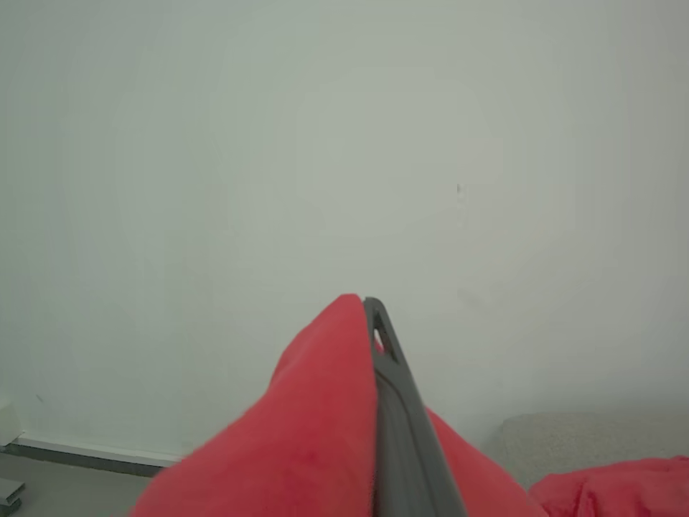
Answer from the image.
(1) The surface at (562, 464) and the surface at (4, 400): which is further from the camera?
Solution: surface at (4, 400)
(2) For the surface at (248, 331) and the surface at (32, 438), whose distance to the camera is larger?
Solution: surface at (32, 438)
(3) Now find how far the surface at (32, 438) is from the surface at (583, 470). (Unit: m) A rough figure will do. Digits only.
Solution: 1.11
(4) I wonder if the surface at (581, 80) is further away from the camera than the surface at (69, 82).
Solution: no
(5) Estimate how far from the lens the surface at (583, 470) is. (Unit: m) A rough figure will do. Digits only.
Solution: 0.27
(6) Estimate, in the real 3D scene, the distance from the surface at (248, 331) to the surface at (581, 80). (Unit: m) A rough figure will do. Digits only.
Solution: 0.59
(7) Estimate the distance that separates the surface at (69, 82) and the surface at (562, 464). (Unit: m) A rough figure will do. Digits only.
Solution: 0.83
